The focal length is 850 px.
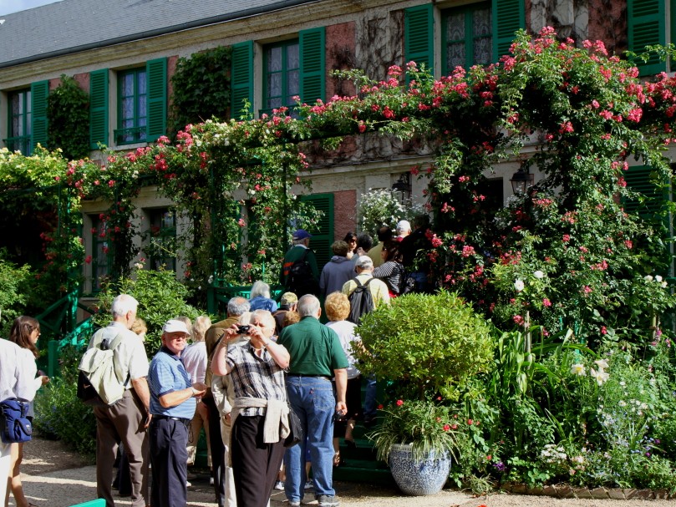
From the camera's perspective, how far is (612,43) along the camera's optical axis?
11924 mm

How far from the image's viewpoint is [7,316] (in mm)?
12558

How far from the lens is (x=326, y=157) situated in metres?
14.2

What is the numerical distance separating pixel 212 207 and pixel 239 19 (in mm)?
5348

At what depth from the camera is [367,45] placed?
13892mm

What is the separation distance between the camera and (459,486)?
683 centimetres

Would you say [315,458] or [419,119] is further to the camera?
[419,119]

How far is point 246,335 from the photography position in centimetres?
551

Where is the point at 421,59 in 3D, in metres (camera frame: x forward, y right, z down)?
(13.39, 1.32, -3.06)

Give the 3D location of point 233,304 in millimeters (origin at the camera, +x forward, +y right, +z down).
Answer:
(6760, -833, 406)

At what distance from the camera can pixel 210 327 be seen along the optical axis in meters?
6.79

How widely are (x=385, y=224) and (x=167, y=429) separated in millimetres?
6864

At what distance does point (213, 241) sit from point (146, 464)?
15.7 ft

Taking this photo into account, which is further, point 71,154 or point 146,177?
point 71,154

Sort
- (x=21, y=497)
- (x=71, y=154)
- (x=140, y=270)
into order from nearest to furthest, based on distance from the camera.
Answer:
(x=21, y=497), (x=140, y=270), (x=71, y=154)

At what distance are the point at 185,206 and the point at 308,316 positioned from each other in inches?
198

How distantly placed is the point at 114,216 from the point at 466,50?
5.95 m

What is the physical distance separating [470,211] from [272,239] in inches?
116

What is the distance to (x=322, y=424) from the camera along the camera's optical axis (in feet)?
21.4

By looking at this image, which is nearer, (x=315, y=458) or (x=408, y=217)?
(x=315, y=458)

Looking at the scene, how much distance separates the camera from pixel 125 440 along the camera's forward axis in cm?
625

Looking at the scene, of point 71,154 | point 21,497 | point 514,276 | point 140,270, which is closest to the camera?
point 21,497

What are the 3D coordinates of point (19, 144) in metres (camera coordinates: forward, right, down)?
(18.06, -6.78, -2.33)
